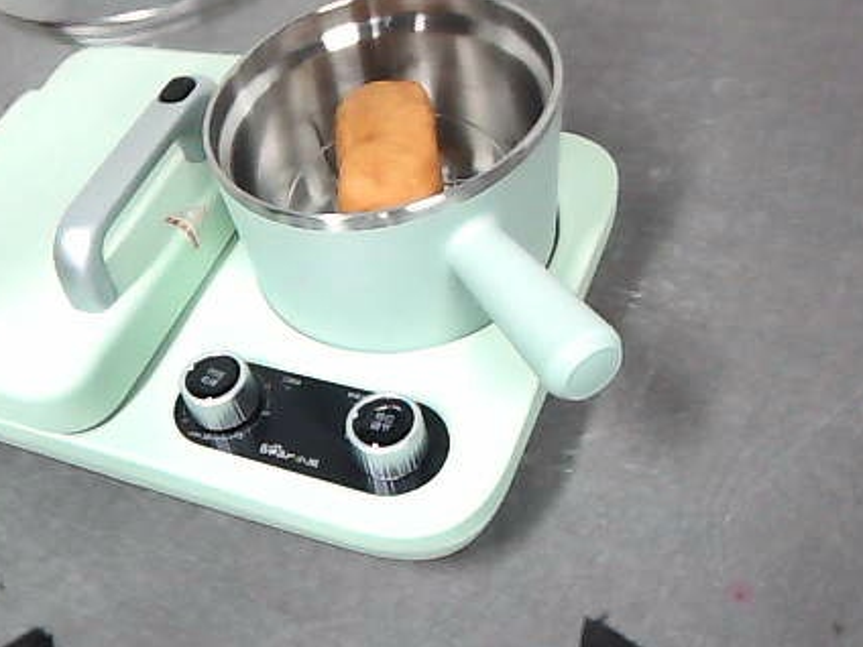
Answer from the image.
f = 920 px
[request] The knob seen at [220, 387] is the target. Which way does the orange-brown potato seen at [387, 149] have to move in the image to reach it, right or left?
[reply] left
[request] To drag the knob seen at [220, 387] across to the orange-brown potato seen at [387, 149], does it go up or down in the image?
[reply] up
[request] Is the 3 inches finger gap too small to fit the knob seen at [220, 387]? Answer yes or no.
[reply] no
